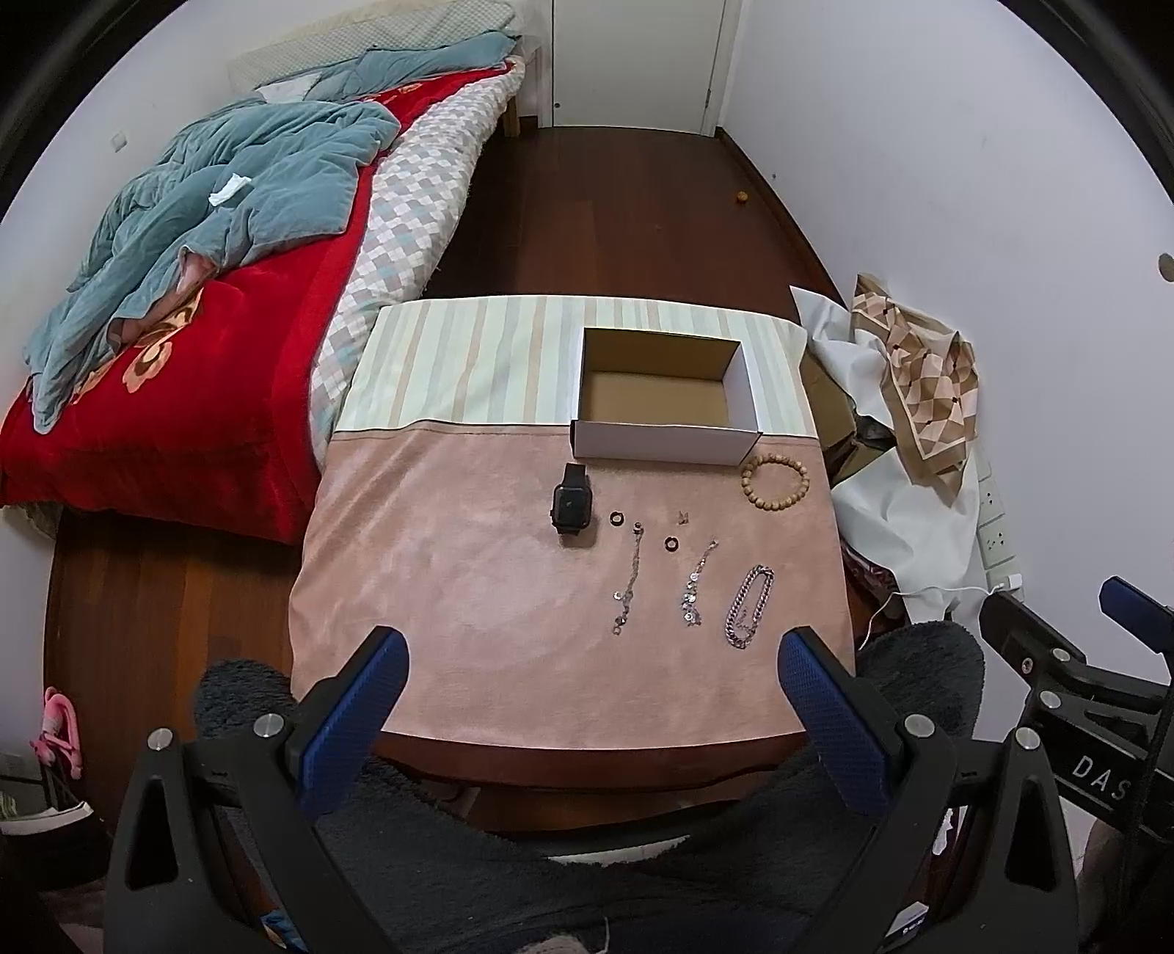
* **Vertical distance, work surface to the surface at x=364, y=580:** 0.00 metres
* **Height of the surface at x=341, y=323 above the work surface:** 0.03 metres
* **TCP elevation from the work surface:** 0.27 metres
